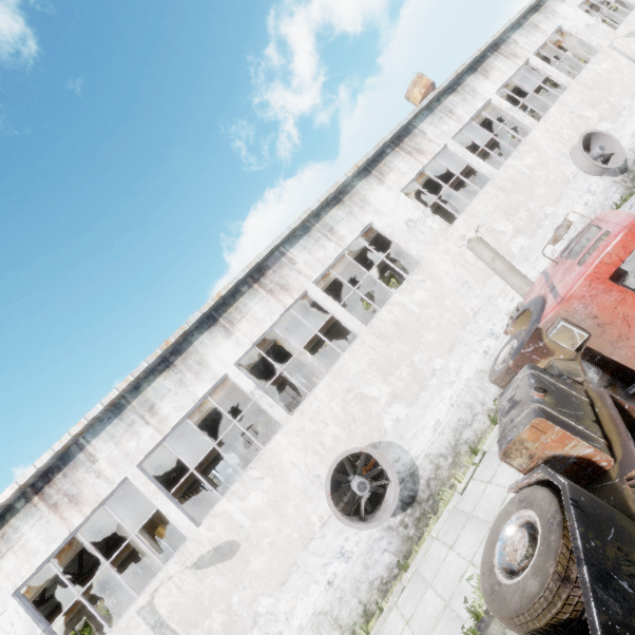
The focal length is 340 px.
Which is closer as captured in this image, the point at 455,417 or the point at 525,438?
the point at 525,438

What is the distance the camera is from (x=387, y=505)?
997 cm

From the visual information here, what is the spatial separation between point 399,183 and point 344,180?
251 centimetres

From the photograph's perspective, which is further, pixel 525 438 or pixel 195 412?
pixel 195 412

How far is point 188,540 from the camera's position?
973 centimetres

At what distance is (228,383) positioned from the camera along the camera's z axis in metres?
14.1

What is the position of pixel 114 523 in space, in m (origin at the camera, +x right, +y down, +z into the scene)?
(-7.28, 7.40, 12.19)

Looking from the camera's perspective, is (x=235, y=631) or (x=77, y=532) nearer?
(x=235, y=631)

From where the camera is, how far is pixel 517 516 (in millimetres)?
3478

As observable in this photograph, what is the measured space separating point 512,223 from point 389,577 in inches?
548

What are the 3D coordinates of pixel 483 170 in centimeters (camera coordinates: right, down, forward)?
(751, -665, 1516)

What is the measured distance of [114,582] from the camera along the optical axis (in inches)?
855

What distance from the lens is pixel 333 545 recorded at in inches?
391

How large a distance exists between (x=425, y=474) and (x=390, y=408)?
228 centimetres

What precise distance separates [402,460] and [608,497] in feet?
26.1

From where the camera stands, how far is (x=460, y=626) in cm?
667

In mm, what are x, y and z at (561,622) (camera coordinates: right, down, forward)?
(1920, 2399, 2580)

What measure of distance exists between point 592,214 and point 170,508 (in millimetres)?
19930

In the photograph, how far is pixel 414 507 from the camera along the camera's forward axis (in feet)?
34.1

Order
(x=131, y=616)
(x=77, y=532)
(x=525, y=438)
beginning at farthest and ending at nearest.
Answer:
(x=77, y=532) → (x=131, y=616) → (x=525, y=438)

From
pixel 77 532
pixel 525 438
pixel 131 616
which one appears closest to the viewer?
pixel 525 438

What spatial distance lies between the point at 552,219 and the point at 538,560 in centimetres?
1559

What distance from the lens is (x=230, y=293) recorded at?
1223cm
